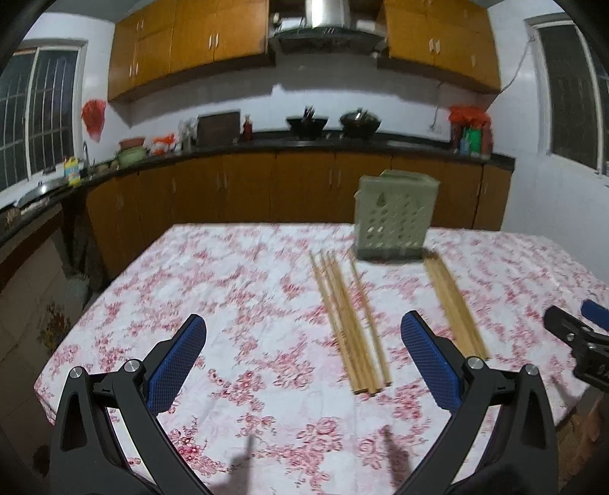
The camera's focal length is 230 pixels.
For the black counter seen at (267, 149) and the pale green perforated utensil holder seen at (392, 217), how much farther from the camera is the first, in centimeters? Just the number. 103.0
What's the extra depth of the table seen at (228, 289) beyond pixel (331, 395), in centimeters? Just the number. 13.9
Estimate depth: pixel (152, 226). (Unit: centimeters) Just the number. 165.5
Tell me the distance from the viewpoint to pixel (445, 308). (Unit: centimeters) Just the number. 27.0
Let me know the depth of pixel (248, 98). (Unit: centimeters) Just the number. 169.4
What's the range from the camera to pixel (193, 167), in centimeters? Just the number. 143.7
quick check: pixel (332, 328) or pixel (170, 199) closer to cam? pixel (332, 328)
